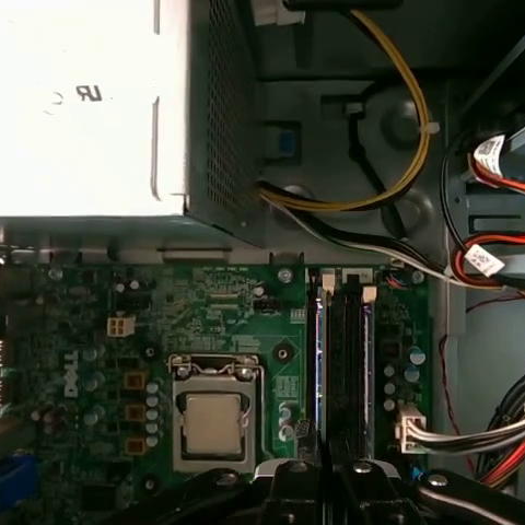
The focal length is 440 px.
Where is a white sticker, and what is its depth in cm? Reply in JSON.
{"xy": [489, 265], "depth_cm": 16.8}
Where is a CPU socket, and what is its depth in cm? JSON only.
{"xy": [217, 388], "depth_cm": 23.7}
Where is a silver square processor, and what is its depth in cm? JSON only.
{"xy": [212, 429], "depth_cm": 23.6}
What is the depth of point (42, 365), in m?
0.248
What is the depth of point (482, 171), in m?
0.186
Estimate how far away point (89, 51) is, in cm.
10.2
